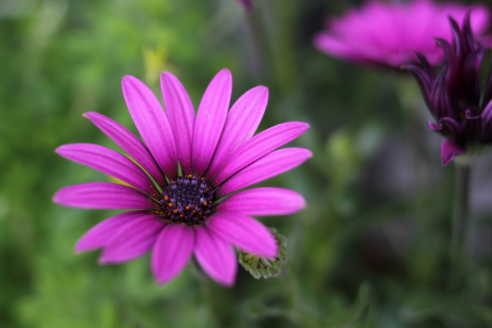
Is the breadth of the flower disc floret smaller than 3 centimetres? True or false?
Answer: True.
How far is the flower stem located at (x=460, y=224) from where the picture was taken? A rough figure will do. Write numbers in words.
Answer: Seventeen centimetres.
